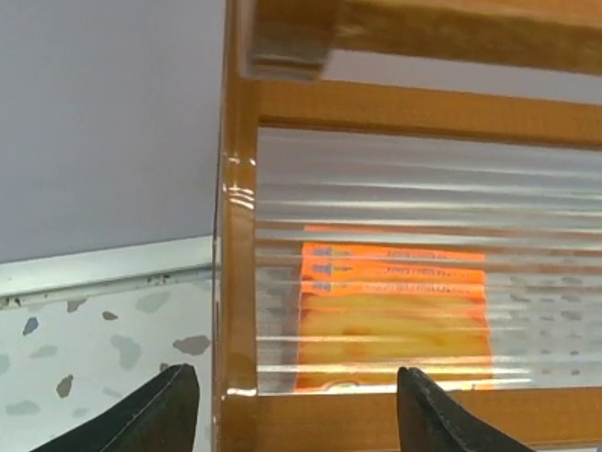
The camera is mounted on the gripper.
**how far behind pixel (173, 38), depth-wise, is pixel (311, 290), in mm?**
It's 63 mm farther away.

**What's the 3D distance the orange pack at (396, 305) to the shelf at (561, 2), in mm?**
roughly 235 mm

**how much further back is pixel (29, 197) compared to the shelf at (561, 2)
Measure in mm.**
I'd say 226 mm.

**What is the Euclidean distance between pixel (526, 25) and pixel (502, 187), in mm?**
Around 295 mm.

**What's the spatial distance between pixel (173, 131) and pixel (29, 197), in mm?**
roughly 85 mm

